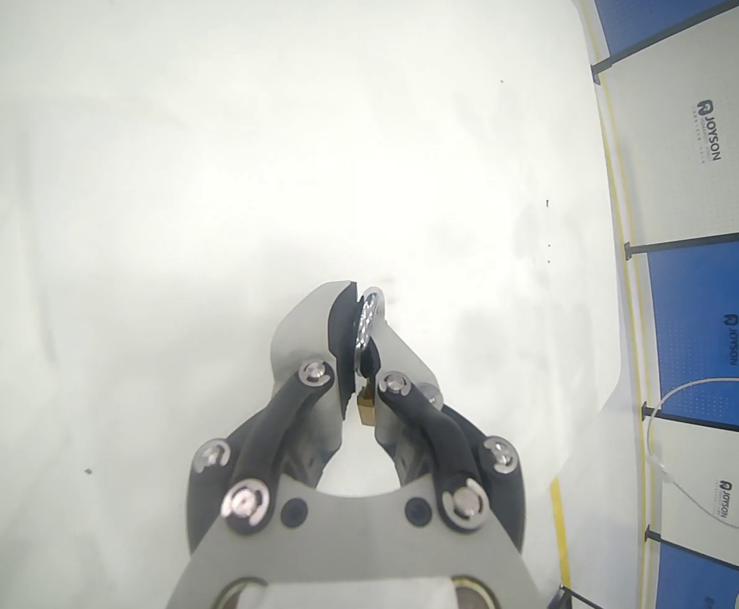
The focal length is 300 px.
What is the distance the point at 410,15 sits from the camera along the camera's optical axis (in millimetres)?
205

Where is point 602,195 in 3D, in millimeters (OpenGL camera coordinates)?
(344, 160, -428)

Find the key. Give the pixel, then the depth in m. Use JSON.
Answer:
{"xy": [366, 329], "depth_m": 0.114}

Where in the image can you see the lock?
(364, 411)

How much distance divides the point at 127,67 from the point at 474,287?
242mm

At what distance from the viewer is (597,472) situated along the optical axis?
6.619 feet

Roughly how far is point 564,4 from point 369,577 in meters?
0.617

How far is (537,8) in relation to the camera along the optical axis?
0.320 meters

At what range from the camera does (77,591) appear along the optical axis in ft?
0.330

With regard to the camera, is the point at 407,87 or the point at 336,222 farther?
the point at 407,87

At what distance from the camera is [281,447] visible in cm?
7.1

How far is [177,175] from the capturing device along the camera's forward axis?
125 mm

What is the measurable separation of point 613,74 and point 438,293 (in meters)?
3.079

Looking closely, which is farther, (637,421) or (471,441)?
(637,421)

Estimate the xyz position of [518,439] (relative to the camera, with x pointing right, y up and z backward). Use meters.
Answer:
(0.148, -0.134, -0.291)

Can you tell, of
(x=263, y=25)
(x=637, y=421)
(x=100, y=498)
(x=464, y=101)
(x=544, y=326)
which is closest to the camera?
(x=100, y=498)

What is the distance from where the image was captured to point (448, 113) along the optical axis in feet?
0.744

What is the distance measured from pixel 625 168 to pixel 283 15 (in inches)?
119.76

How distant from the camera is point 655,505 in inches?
104.06
